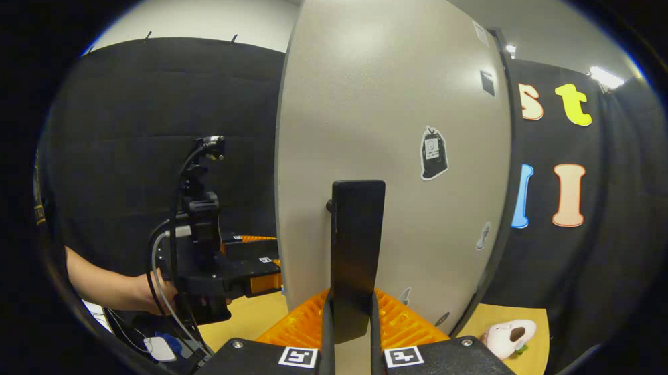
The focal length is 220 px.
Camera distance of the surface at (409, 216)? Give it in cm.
14.8
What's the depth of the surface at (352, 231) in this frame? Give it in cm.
10.0
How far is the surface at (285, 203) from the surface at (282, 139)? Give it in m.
0.037
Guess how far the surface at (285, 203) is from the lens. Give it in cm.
10.9
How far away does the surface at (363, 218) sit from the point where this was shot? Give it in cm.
10.1
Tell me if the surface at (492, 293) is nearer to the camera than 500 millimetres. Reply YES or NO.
NO
